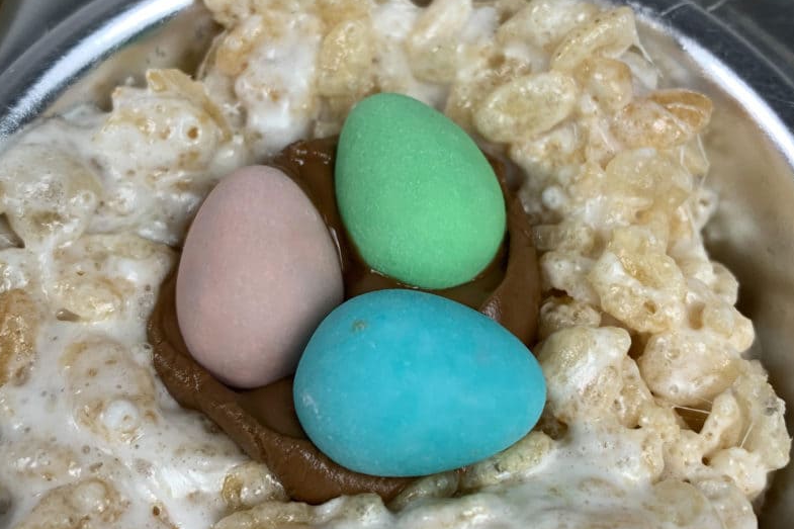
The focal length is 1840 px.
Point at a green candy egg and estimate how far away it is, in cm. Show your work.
Position in the image: (417, 193)
Endpoints: (360, 102), (469, 279)
Span in the image = sqrt((469 - 360)^2 + (279 - 102)^2) = 208 px
True span ≈ 1.7 cm
Depth = focal length * true span / span in the image = 1840 * 1.7 / 208 = 15.0 cm
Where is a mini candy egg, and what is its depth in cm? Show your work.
Position in the image: (413, 383)
Endpoints: (294, 381), (543, 389)
Span in the image = sqrt((543 - 294)^2 + (389 - 381)^2) = 249 px
True span ≈ 1.9 cm
Depth = focal length * true span / span in the image = 1840 * 1.9 / 249 = 14.0 cm
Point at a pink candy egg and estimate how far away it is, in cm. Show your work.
Position in the image: (256, 277)
Endpoints: (239, 387), (269, 167)
Span in the image = sqrt((269 - 239)^2 + (387 - 167)^2) = 222 px
True span ≈ 1.8 cm
Depth = focal length * true span / span in the image = 1840 * 1.8 / 222 = 14.9 cm
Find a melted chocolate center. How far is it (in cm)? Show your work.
Position in the image: (275, 401)
Endpoints: (214, 422), (523, 209)
Span in the image = sqrt((523 - 214)^2 + (422 - 209)^2) = 375 px
True span ≈ 3.0 cm
Depth = focal length * true span / span in the image = 1840 * 3.0 / 375 = 14.7 cm
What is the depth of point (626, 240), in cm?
15.1
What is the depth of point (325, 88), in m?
0.16
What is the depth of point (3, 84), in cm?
16.1
